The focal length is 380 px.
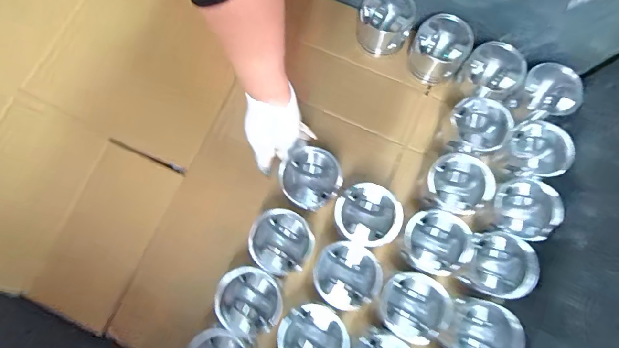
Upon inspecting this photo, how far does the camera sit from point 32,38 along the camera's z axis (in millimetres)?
718

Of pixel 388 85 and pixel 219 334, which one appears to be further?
pixel 388 85

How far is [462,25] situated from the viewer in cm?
60.6

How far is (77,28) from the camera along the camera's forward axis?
74.7cm

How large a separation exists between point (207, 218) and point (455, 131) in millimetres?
446

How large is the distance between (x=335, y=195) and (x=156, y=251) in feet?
1.01

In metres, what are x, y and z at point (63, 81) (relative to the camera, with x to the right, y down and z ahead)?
(-0.474, -0.179, 0.729)

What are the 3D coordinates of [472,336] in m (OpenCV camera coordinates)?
(0.233, 0.232, 0.541)

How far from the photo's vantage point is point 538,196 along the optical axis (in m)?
0.57

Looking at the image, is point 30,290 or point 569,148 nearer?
point 569,148

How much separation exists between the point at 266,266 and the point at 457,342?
281mm

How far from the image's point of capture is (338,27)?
714 millimetres

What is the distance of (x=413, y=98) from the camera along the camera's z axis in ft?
2.19

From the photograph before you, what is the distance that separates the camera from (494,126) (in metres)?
0.60

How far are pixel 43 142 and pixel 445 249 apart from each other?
724mm

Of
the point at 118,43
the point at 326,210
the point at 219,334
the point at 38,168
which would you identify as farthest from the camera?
the point at 118,43

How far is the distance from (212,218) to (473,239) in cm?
43.2

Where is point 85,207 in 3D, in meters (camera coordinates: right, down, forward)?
(-0.393, 0.058, 0.664)

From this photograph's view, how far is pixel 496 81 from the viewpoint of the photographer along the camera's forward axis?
63.3 cm

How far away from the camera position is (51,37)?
72.8cm

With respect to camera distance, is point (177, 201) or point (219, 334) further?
point (177, 201)

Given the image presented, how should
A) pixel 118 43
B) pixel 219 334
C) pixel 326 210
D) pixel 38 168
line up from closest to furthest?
pixel 219 334 < pixel 326 210 < pixel 38 168 < pixel 118 43

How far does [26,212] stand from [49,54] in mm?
302
